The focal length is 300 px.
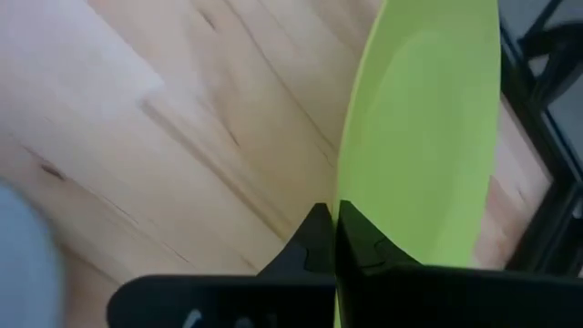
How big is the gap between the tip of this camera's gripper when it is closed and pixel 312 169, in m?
0.114

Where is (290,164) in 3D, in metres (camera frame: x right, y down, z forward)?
(-0.002, -0.001, 0.215)

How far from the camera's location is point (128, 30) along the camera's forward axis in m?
0.172

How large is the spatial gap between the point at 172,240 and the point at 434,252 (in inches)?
6.74

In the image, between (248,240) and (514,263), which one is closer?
(248,240)

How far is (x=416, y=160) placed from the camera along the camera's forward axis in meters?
0.174

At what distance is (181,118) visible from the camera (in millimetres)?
185

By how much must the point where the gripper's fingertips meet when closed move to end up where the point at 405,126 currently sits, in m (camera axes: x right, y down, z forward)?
(0.051, -0.040, 0.052)

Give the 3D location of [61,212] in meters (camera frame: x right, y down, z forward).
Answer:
(-0.127, 0.026, 0.161)

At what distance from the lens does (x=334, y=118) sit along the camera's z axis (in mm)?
228

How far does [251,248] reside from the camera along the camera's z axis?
20.6 cm

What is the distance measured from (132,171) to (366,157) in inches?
5.31

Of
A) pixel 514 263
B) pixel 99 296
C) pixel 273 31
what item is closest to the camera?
pixel 99 296

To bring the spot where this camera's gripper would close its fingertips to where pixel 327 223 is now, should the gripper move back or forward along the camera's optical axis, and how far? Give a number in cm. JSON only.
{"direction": "back", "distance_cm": 2.4}

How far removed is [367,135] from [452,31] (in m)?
0.089

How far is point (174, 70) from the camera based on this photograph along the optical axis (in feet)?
0.598

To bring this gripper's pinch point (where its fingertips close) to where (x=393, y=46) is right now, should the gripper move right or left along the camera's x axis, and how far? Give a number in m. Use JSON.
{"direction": "right", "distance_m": 0.036}

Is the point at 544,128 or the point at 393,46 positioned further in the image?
the point at 544,128

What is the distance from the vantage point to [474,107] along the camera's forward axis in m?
0.195

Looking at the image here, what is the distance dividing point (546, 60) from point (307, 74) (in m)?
0.266

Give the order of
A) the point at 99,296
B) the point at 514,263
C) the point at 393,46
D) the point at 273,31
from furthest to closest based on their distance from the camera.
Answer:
the point at 514,263 → the point at 273,31 → the point at 99,296 → the point at 393,46

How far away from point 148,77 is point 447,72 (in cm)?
18.0

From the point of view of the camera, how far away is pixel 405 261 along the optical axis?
0.064m

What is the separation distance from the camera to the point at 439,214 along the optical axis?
19.7 centimetres

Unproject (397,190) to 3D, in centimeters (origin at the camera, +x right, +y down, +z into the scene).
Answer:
(5.9, 1.4, 16.5)

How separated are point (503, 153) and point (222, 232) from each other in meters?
0.296
